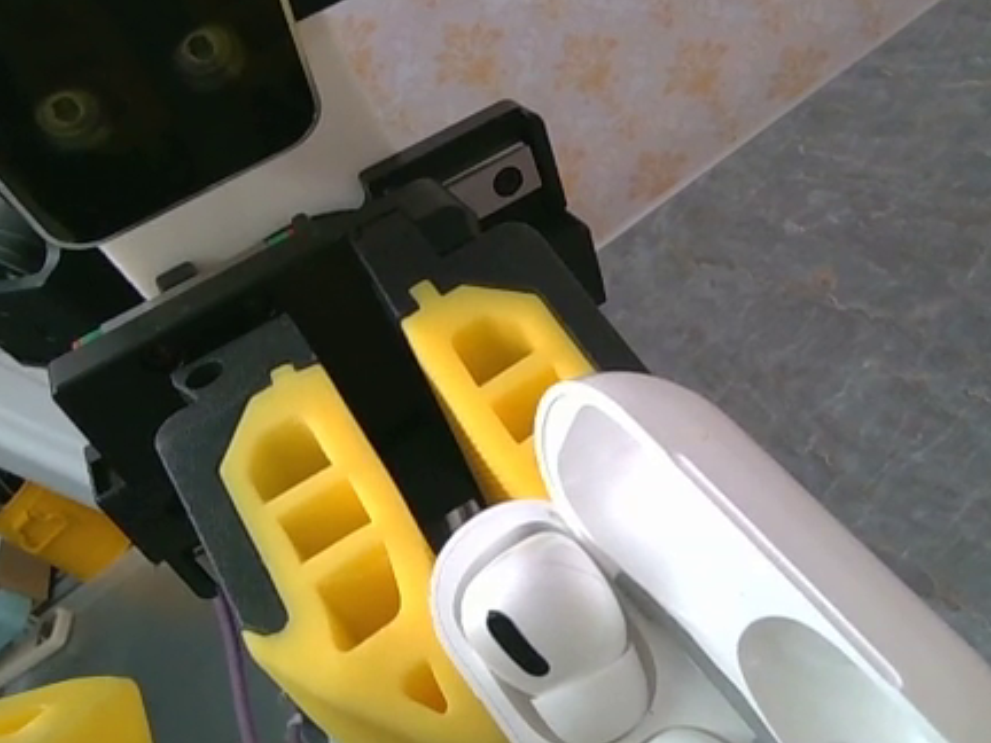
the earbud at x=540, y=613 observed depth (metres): 0.09
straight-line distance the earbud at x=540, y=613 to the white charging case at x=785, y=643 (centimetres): 2
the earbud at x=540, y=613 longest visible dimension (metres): 0.02
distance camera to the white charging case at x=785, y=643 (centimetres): 8
